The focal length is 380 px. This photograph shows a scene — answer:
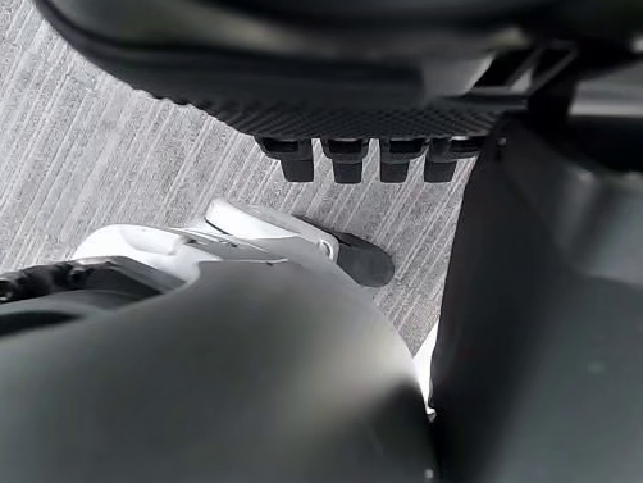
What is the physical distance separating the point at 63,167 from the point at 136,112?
15.1 cm

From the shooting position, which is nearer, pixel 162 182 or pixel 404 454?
pixel 404 454

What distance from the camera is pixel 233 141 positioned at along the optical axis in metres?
0.650

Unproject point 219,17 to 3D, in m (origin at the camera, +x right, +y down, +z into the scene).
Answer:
(-0.012, -0.027, 0.049)

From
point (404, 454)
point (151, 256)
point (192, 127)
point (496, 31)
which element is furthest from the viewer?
point (192, 127)

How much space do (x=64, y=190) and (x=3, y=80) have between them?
0.651 ft

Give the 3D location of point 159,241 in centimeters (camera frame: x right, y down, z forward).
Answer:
(-9.1, 0.0, 22.7)

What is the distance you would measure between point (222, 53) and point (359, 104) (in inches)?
0.89

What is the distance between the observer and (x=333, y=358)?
77 millimetres

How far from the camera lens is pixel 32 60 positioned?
0.660 m

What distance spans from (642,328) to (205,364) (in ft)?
0.220

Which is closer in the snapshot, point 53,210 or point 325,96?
point 325,96

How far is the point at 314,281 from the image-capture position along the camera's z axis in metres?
0.093

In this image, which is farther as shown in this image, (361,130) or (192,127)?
(192,127)

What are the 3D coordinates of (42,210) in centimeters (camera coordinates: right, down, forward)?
(-45.5, -5.0, 67.5)

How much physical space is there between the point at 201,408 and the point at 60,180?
29.14 inches

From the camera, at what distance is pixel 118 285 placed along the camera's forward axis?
0.580ft

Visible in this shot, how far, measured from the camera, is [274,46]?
5.1 centimetres

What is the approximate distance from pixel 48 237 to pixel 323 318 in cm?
74.7

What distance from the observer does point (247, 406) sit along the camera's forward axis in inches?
2.59

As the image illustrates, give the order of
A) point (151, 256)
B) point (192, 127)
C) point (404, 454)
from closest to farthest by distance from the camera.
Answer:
point (404, 454) → point (151, 256) → point (192, 127)

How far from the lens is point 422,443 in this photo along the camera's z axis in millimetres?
75

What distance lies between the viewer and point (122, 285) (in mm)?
176
